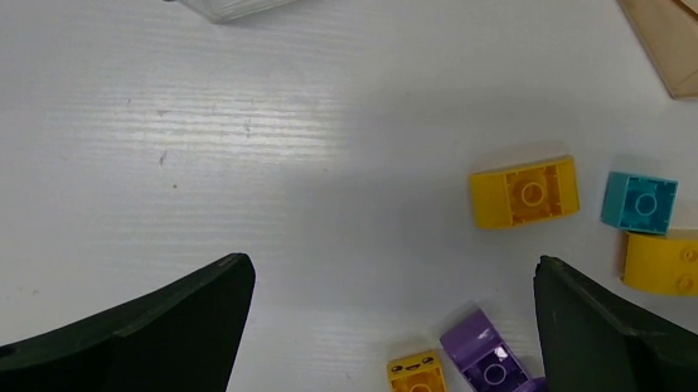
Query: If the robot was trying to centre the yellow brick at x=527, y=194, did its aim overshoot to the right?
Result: No.
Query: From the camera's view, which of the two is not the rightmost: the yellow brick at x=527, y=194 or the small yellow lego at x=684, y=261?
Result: The yellow brick.
